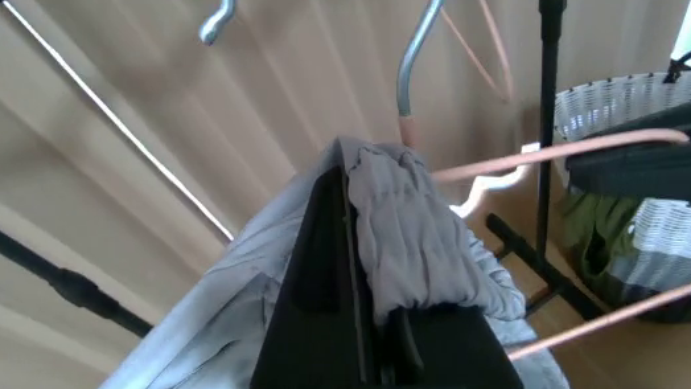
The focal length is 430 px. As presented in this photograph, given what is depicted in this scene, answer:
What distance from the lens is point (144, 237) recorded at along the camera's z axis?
86.1 cm

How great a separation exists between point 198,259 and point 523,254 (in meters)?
0.840

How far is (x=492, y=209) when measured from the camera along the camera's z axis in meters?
1.285

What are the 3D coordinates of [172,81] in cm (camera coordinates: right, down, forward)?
(-28.4, -18.6, 69.4)

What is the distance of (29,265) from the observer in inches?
17.44

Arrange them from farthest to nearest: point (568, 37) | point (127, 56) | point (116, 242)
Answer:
point (568, 37) → point (116, 242) → point (127, 56)

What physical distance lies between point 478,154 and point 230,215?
686 mm

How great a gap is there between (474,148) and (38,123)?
0.971 meters

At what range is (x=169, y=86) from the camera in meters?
0.698

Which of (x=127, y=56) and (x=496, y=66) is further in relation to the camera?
(x=496, y=66)

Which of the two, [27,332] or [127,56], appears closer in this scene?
[127,56]

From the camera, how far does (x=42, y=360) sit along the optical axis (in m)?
0.939

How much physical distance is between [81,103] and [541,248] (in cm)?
103.6

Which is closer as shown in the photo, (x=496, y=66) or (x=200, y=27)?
(x=200, y=27)

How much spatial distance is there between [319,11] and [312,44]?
55mm

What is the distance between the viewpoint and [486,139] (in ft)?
3.815

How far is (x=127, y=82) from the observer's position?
654mm

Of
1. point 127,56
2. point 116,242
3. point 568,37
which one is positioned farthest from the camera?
point 568,37

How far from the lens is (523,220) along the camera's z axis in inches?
48.64

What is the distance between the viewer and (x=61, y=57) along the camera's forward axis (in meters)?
0.582

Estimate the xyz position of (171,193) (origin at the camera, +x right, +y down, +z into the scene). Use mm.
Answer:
(-331, -2, 800)

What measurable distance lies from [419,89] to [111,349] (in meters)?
0.946

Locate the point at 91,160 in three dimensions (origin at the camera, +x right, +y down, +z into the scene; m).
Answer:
(-0.433, -0.058, 0.712)
